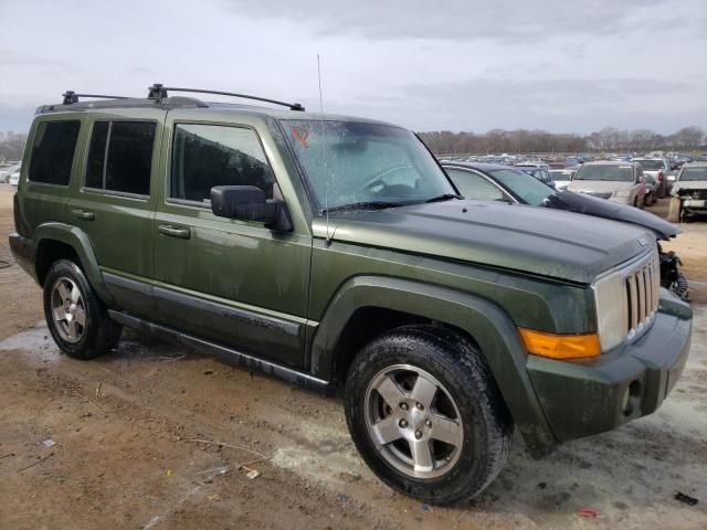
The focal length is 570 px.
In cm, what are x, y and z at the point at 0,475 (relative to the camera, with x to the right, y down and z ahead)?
(-191, 114, 311)

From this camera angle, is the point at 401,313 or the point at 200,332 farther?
the point at 200,332

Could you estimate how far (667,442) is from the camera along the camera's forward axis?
350 centimetres

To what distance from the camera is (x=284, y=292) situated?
3.19 metres

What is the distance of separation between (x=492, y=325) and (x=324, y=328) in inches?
37.2

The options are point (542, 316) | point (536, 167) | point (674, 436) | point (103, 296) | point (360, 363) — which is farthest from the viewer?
point (536, 167)

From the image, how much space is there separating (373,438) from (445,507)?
18.9 inches

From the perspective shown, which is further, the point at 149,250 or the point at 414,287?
the point at 149,250

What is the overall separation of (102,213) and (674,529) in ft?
13.1

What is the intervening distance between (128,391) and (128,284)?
81 centimetres

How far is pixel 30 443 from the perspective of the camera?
3455mm

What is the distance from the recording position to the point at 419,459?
286cm

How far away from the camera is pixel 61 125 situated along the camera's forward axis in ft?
15.3

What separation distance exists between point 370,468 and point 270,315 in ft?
3.29

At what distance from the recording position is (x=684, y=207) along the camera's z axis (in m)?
15.0

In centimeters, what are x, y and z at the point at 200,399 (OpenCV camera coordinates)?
(-109, 95, 408)

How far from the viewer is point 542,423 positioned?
8.21 feet

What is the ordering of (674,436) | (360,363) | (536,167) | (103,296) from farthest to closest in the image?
(536,167), (103,296), (674,436), (360,363)

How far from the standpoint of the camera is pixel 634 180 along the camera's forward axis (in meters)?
15.7

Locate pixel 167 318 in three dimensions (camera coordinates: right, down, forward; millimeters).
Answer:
(-1269, 365, 3910)

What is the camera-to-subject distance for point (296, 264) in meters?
3.12

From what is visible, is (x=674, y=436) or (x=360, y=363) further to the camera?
(x=674, y=436)

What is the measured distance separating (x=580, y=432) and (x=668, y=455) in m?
1.31
